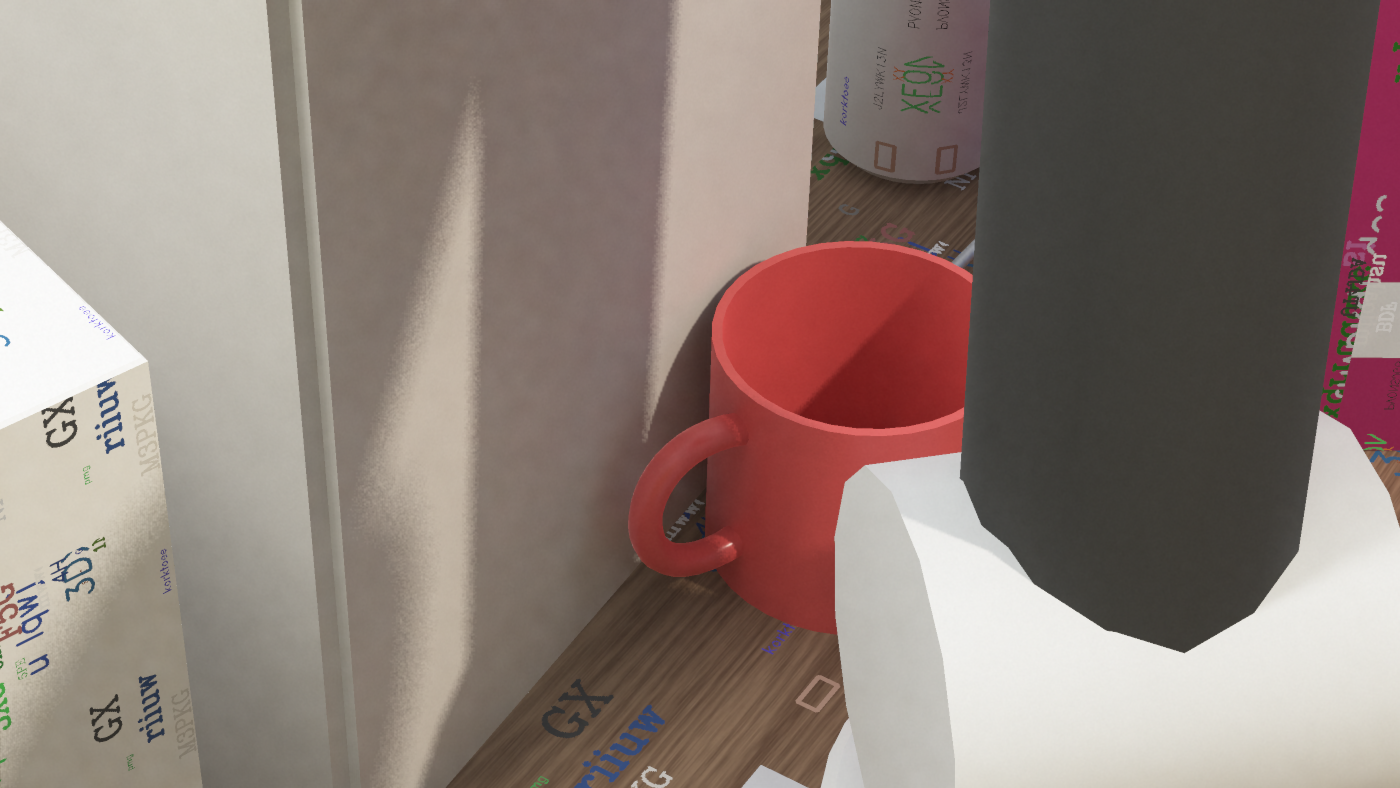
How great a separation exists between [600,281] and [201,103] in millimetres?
181

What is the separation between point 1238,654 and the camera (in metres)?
0.690

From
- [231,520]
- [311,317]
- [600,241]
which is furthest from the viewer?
[600,241]

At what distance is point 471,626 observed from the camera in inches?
31.58

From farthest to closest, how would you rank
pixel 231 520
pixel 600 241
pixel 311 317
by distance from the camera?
pixel 600 241
pixel 231 520
pixel 311 317

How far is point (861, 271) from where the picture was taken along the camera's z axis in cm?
89.3

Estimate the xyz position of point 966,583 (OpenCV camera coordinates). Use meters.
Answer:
(0.062, 0.044, 0.684)

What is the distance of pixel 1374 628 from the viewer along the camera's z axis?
0.696 m

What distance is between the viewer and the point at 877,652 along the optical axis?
2.424ft

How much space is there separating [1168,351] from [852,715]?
0.177 m

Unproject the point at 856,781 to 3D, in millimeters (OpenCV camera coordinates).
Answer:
(42, 103, 784)

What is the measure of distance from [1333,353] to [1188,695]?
256 mm

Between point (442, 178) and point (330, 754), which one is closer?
point (442, 178)

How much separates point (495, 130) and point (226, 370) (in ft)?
0.289

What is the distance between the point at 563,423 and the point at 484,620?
5.8cm

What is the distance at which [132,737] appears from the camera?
57.8 cm

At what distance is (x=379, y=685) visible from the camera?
0.764 m

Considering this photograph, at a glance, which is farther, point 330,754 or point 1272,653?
point 330,754

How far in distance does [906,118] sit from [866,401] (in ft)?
0.449

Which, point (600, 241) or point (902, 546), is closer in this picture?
point (902, 546)

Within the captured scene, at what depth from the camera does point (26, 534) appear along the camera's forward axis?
529mm

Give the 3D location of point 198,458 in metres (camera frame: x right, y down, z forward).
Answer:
(-0.122, 0.016, 0.716)

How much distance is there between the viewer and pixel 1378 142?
2.828 ft
